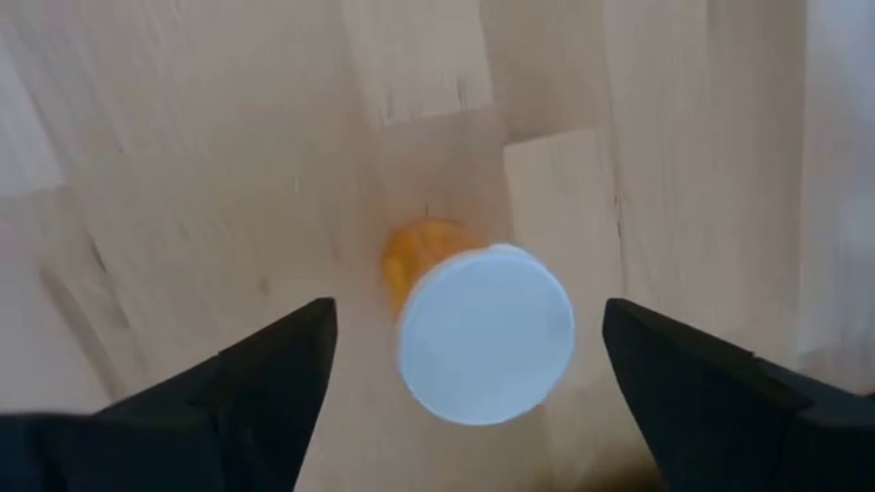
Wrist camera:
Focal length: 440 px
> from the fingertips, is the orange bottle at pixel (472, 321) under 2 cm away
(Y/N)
Y.
